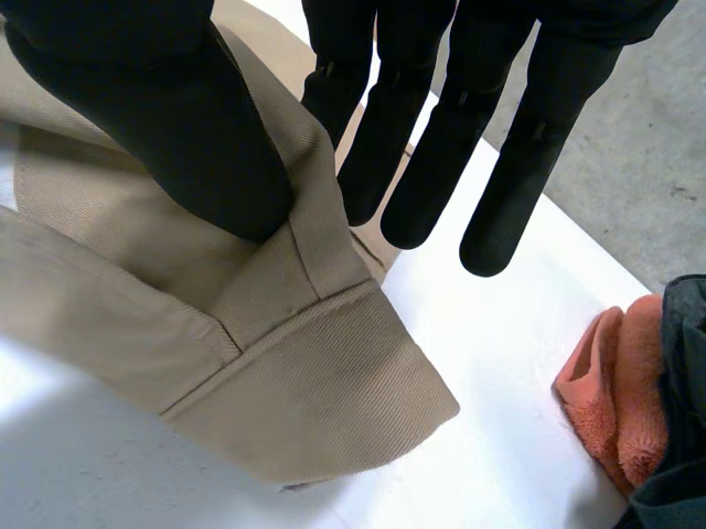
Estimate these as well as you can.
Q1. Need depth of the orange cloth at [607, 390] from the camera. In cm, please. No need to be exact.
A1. I'd say 27 cm.

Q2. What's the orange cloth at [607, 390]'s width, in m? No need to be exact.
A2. 0.06 m or so.

